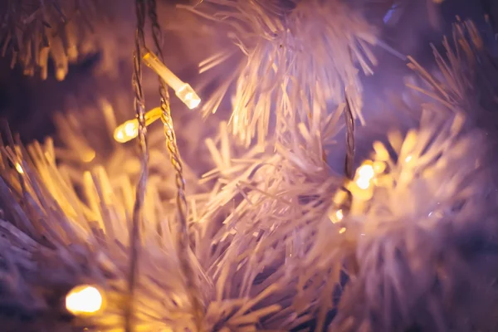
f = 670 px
Say the depth of the string light at pixel 173,81. -> 25.0 cm
what depth is pixel 330,30 at -> 26.5 cm
depth of pixel 411,153 -> 24.1 cm
Could you estimate how far pixel 355,258 is from the camera? -> 22.5 cm
depth of pixel 400,249 -> 22.8 cm
